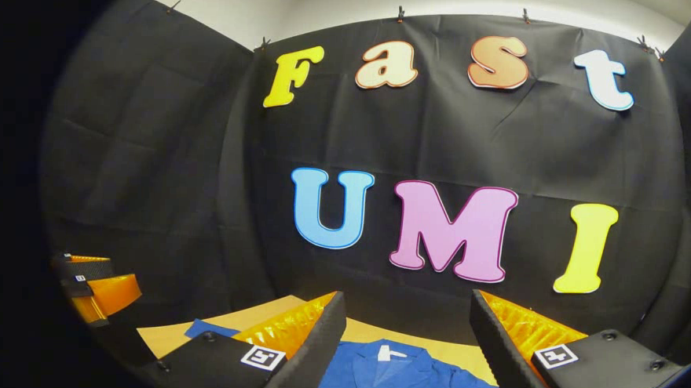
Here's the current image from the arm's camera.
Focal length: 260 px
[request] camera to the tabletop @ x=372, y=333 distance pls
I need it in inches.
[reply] 30.7 in
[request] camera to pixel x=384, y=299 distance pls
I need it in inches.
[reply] 32.1 in
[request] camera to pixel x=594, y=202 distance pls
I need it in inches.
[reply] 17.5 in
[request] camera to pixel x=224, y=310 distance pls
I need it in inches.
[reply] 40.3 in
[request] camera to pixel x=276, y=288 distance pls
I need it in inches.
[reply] 45.4 in
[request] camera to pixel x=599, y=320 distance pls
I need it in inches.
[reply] 15.1 in
